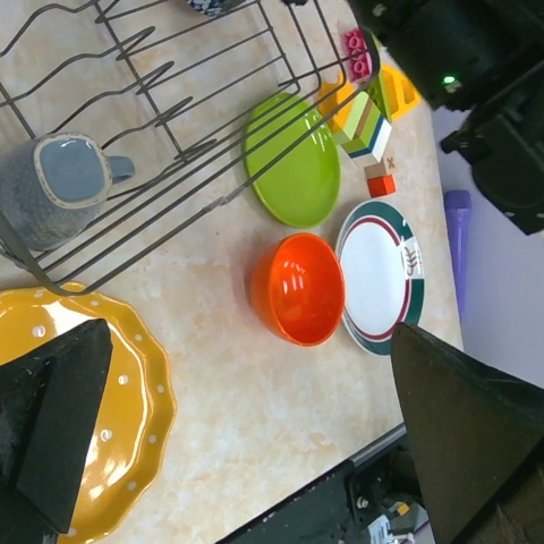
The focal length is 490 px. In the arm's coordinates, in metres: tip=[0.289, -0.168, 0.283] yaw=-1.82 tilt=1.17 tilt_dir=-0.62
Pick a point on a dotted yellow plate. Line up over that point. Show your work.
Dotted yellow plate: pixel (24, 316)
Going straight down, the gripper lands at: (2, 344)
Offset right in the image ≈ 0.010 m
Offset up in the image ≈ 0.019 m
Image right, in the arm's axes = (cos(yaw), sin(yaw)) = (cos(-1.82), sin(-1.82)) = (-0.247, -0.969)
Image up, in the arm's axes = (-sin(yaw), cos(yaw)) = (0.969, -0.247)
Move = offset right × image right + offset up × image up = 0.010 × (-0.247, -0.969) + 0.019 × (0.969, -0.247) = (0.016, -0.014) m
New position = tip + move = (0.289, -0.168) + (0.016, -0.014) = (0.305, -0.182) m
Distance to move = √(0.016² + (-0.014)²) = 0.021 m
Already lined up (within 0.02 m)? 0.021 ≥ 0.02, so no
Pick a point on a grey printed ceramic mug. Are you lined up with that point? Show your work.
Grey printed ceramic mug: pixel (47, 181)
Going straight down, the gripper lands at: (2, 344)
Offset right in the image ≈ -0.014 m, after correcting for the viewing angle (in raw pixels, the point is right of the landing spot)
Offset up in the image ≈ 0.085 m
Image right, in the arm's axes = (cos(yaw), sin(yaw)) = (cos(-1.82), sin(-1.82)) = (-0.247, -0.969)
Image up, in the arm's axes = (-sin(yaw), cos(yaw)) = (0.969, -0.247)
Move = offset right × image right + offset up × image up = -0.014 × (-0.247, -0.969) + 0.085 × (0.969, -0.247) = (0.086, -0.007) m
New position = tip + move = (0.289, -0.168) + (0.086, -0.007) = (0.375, -0.175) m
Distance to move = √(0.086² + (-0.007)²) = 0.086 m
Lined up (within 0.02 m)? 0.086 ≥ 0.02, so no
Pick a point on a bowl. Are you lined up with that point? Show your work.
Bowl: pixel (297, 288)
Going straight down, the gripper lands at: (2, 344)
Offset right in the image ≈ 0.274 m
Offset up in the image ≈ 0.062 m
Image right, in the arm's axes = (cos(yaw), sin(yaw)) = (cos(-1.82), sin(-1.82)) = (-0.247, -0.969)
Image up, in the arm's axes = (-sin(yaw), cos(yaw)) = (0.969, -0.247)
Move = offset right × image right + offset up × image up = 0.274 × (-0.247, -0.969) + 0.062 × (0.969, -0.247) = (-0.008, -0.281) m
New position = tip + move = (0.289, -0.168) + (-0.008, -0.281) = (0.281, -0.449) m
Distance to move = √((-0.008)² + (-0.281)²) = 0.281 m
Lined up (within 0.02 m)? 0.281 ≥ 0.02, so no
